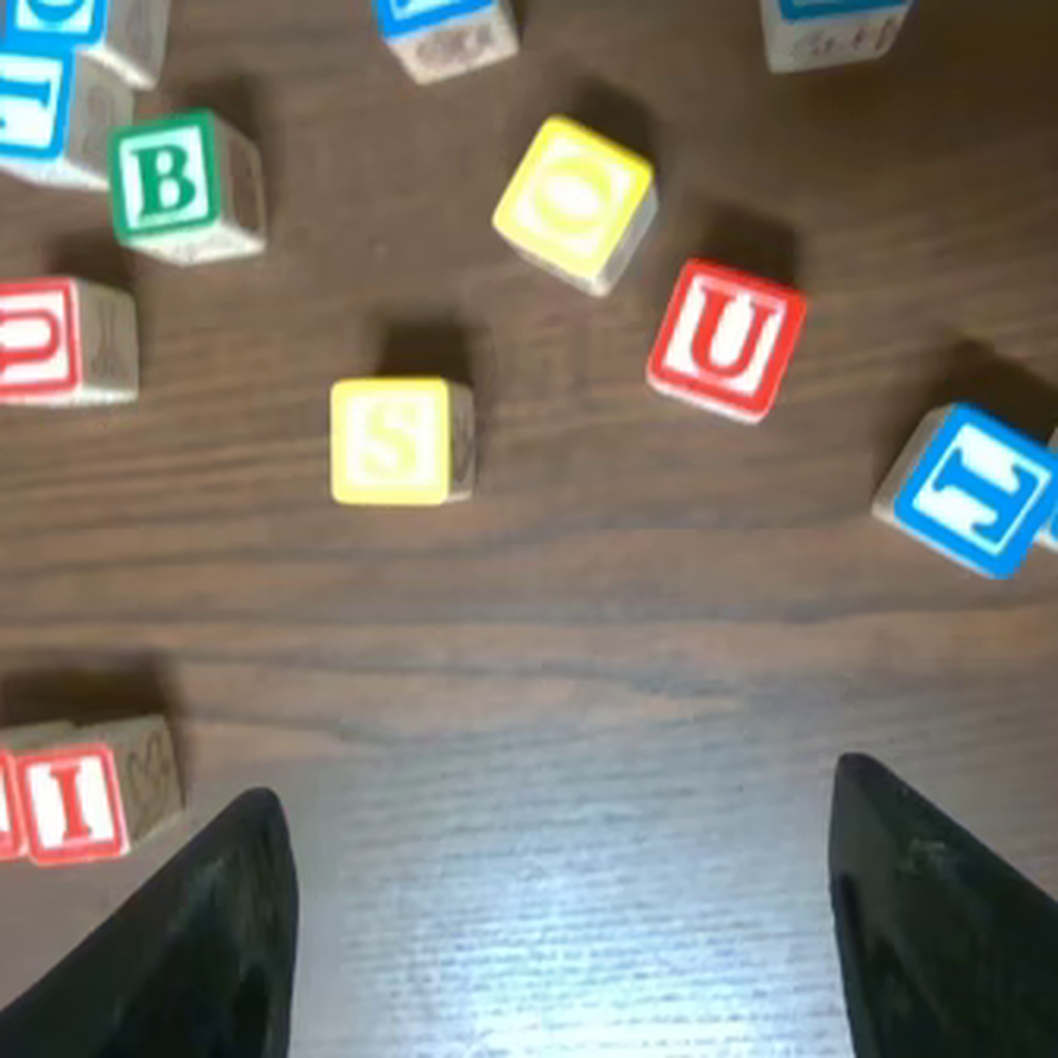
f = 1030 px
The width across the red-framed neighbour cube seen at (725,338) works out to 0.030 m.
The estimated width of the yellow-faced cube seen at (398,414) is 0.035 m.
